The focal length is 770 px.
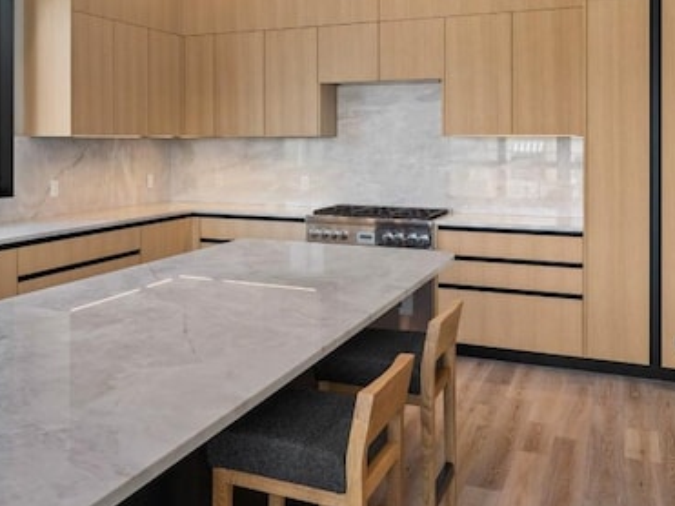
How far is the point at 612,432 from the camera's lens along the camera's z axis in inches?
150

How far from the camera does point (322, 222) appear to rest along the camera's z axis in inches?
201

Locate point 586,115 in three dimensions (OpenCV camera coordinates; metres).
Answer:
(1.41, -0.79, 4.54)

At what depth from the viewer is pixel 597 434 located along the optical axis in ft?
12.4

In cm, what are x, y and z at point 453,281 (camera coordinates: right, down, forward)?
(72, 17, 495)

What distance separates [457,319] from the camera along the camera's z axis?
2.55m

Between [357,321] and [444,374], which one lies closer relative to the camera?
[357,321]

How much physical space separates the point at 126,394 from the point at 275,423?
0.49m

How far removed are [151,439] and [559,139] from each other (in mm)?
4457

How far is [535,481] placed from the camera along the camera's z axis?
10.6 ft

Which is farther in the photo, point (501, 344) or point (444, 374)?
point (501, 344)

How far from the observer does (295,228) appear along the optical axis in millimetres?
5301

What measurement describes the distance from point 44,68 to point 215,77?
145 centimetres

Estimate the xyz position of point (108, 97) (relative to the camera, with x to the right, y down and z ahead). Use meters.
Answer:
(-1.51, -1.03, 4.90)

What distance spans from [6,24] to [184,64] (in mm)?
1504

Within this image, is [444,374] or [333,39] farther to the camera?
[333,39]

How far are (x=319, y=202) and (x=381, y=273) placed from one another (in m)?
3.11

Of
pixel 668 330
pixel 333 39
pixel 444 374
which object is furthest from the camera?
pixel 333 39

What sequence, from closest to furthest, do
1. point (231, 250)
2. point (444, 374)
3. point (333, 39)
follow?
point (444, 374), point (231, 250), point (333, 39)

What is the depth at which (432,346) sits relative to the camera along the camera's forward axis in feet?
7.54

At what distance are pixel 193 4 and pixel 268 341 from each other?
4446 millimetres

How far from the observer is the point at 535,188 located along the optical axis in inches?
209

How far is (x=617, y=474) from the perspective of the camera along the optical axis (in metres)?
3.34
